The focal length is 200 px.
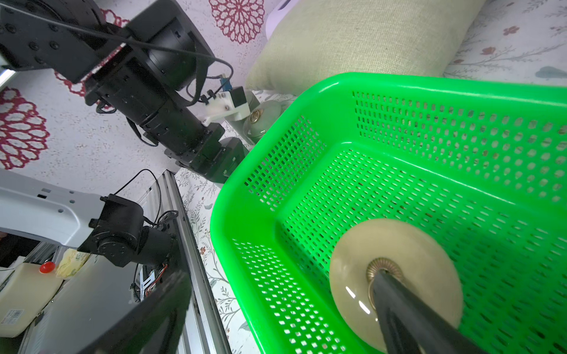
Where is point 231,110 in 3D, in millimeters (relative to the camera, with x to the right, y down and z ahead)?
(-77, -91, 309)

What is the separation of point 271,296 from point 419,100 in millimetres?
232

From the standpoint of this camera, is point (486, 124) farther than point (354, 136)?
No

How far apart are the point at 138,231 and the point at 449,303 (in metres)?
0.408

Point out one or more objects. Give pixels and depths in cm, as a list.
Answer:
- green basket [399, 171]: 25.9 cm

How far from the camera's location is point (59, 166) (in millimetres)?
518

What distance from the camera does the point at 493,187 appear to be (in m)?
0.191

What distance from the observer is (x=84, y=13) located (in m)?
0.172

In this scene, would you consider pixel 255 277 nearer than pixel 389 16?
Yes

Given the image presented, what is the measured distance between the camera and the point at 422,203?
0.229 meters

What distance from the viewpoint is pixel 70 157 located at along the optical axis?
1.713 feet

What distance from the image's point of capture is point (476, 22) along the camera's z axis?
32.1cm

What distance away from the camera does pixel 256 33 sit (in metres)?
0.646

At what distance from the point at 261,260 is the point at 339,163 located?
7.04 inches

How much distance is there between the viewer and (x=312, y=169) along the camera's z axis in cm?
33.2

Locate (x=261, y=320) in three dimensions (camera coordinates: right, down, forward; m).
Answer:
(-0.016, 0.111, 0.160)

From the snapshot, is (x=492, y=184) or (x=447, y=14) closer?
(x=492, y=184)

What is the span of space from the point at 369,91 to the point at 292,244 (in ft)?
0.700
